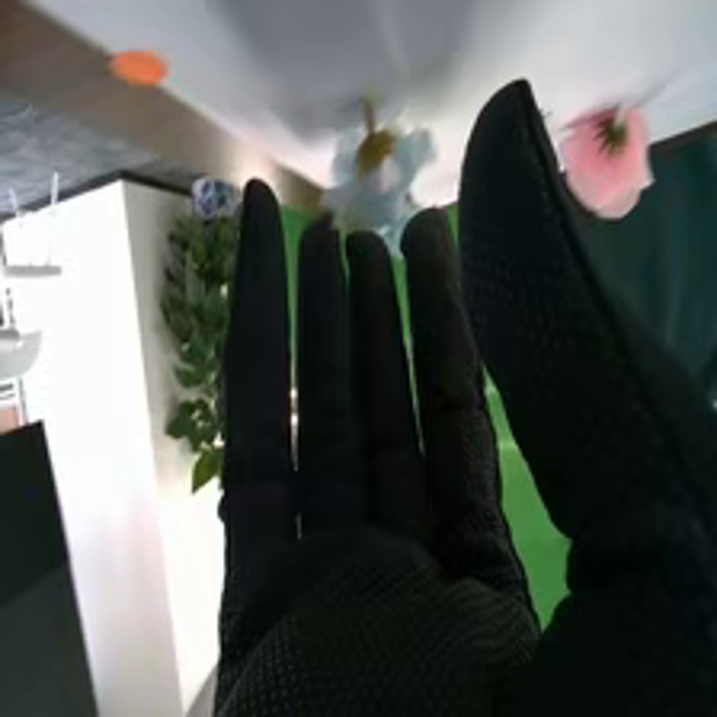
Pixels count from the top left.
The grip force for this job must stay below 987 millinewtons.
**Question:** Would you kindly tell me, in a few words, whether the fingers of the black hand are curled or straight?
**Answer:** Mostly straight

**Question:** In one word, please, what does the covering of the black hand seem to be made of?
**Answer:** Fabric

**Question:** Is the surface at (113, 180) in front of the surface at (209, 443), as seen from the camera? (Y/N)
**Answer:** Y

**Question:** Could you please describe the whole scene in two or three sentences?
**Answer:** A black hand with a textured palm fills much of the view, in front of a bright green surface. Around it are a pink flower, a pale blue flower, a blurry orange object and some green foliage. There are white surfaces on the left and a dark teal area on the right.

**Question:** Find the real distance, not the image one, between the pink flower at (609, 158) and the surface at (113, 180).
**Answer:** 8.6 ft

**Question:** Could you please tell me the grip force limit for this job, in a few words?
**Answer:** 987 millinewtons

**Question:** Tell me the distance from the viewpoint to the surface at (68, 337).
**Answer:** 7.4 ft

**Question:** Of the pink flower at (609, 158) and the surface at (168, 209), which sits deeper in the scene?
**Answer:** the surface at (168, 209)

